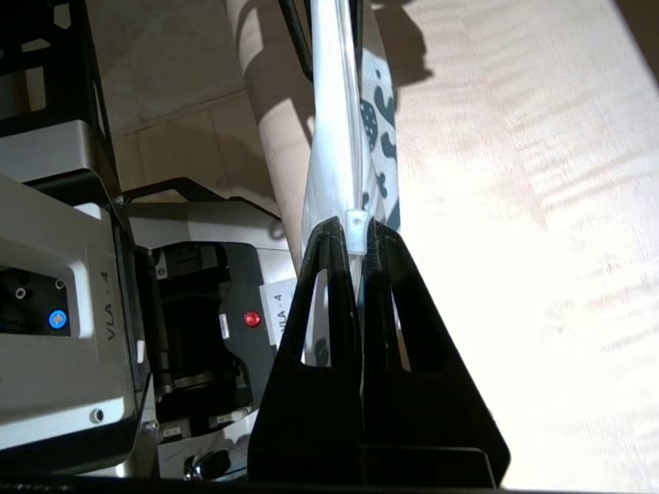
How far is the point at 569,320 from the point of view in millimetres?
218

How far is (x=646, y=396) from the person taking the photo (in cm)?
20.8

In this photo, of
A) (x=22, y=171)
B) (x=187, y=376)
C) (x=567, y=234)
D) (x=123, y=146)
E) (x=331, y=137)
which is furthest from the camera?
(x=123, y=146)

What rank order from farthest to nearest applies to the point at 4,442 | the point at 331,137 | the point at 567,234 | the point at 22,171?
1. the point at 22,171
2. the point at 4,442
3. the point at 567,234
4. the point at 331,137

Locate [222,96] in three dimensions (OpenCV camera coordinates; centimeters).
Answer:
(-28.5, -40.7, 118.4)

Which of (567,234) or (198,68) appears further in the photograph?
(198,68)

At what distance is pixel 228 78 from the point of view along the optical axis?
1199mm

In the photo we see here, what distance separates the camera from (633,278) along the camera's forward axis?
21.9cm

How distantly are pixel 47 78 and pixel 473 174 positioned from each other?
442mm

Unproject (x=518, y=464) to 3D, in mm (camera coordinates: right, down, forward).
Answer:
(89, 102, 207)

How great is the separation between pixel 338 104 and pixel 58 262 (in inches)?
12.03

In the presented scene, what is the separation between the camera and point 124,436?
36.9cm

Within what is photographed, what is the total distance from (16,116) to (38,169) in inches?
2.77

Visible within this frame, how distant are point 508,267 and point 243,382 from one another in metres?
0.653

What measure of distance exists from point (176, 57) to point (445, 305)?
1.258 metres

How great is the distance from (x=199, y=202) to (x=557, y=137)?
0.708 meters

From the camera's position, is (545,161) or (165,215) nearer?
(545,161)

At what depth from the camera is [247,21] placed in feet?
0.922

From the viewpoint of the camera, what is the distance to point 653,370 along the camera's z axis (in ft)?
0.688

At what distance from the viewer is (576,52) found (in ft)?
0.812

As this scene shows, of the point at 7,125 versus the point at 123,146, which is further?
the point at 123,146

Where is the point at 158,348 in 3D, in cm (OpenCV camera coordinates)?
(-19.2, 11.4, 49.4)

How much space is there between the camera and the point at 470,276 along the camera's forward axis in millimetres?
227
